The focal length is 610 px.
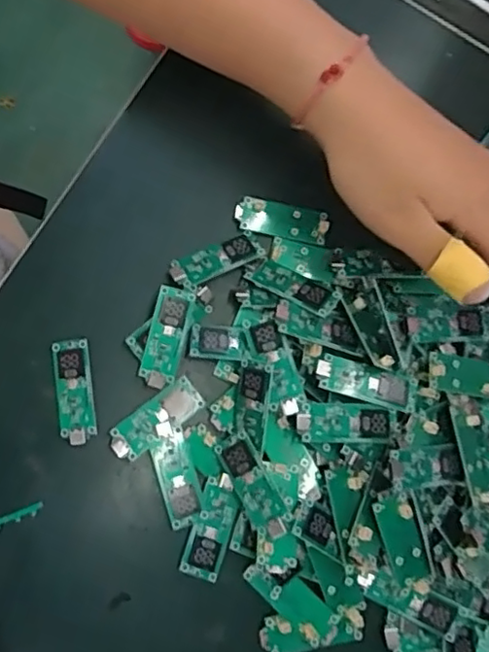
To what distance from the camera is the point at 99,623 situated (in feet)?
1.103

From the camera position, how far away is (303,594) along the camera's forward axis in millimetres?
307

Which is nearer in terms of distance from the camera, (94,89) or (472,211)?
(472,211)

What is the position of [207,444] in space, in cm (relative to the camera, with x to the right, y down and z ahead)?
(-2.0, 6.0, 31.1)

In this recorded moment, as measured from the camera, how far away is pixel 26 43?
1.028m

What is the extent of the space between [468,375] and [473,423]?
0.083 ft

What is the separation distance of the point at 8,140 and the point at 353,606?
3.421ft

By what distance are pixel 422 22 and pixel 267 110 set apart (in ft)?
0.386

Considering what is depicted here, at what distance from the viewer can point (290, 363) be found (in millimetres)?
314

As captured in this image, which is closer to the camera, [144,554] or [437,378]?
[437,378]

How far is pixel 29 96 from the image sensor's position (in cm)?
106.9

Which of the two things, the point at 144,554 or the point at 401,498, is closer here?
the point at 401,498

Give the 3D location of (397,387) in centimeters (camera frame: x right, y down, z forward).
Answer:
(7.3, 3.0, 32.0)

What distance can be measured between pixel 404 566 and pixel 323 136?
20.8 cm

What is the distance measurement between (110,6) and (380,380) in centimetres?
23.4

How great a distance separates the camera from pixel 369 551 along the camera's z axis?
30.0cm

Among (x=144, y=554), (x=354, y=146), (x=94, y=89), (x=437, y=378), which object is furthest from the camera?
(x=94, y=89)

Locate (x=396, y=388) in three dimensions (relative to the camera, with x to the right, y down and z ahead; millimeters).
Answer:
(73, 31, 320)

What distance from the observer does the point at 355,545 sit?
0.975 feet

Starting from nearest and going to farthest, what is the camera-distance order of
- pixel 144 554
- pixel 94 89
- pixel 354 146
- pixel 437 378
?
pixel 354 146 < pixel 437 378 < pixel 144 554 < pixel 94 89

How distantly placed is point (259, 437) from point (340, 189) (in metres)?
0.127

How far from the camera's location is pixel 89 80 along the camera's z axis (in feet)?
3.461

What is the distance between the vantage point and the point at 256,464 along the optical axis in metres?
0.303
